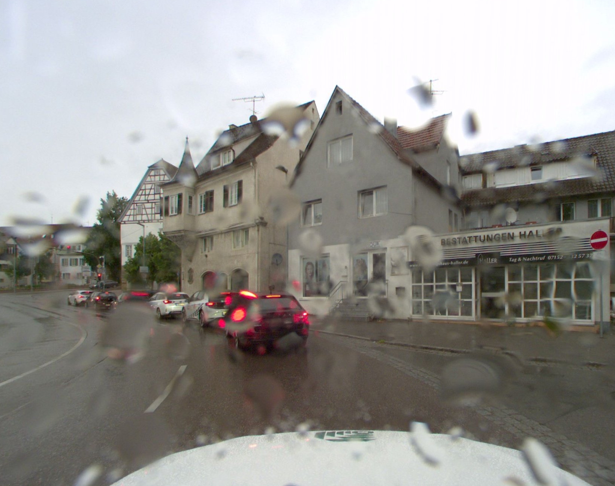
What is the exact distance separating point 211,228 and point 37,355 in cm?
1711

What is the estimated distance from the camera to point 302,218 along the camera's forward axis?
822 inches

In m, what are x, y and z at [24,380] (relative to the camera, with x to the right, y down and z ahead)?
(-5.22, 2.55, 6.98)

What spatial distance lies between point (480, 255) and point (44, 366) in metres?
13.5

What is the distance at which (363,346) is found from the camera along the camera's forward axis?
30.3 ft

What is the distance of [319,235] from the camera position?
19.6 m

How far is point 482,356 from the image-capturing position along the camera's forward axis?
7.61 meters

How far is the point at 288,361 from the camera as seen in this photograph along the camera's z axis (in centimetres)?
819

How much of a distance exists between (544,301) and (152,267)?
44.1 m

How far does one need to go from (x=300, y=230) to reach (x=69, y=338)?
1158cm

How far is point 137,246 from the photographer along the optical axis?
151ft

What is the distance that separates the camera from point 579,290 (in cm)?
1190

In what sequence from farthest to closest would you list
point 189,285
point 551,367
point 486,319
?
point 189,285 > point 486,319 > point 551,367

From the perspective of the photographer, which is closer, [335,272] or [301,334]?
[301,334]

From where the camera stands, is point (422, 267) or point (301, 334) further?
point (422, 267)

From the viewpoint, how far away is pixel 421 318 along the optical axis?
14.9 m

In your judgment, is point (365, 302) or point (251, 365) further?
point (365, 302)

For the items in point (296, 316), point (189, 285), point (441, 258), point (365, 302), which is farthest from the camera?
point (189, 285)

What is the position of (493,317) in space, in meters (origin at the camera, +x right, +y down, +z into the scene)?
(8.57, 3.33, 15.71)

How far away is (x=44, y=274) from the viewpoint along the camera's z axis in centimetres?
7707

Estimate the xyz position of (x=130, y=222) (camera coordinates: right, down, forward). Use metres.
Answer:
(-25.37, -2.72, 56.39)

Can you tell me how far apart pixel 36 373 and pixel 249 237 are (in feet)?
54.4

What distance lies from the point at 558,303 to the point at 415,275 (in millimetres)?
5627
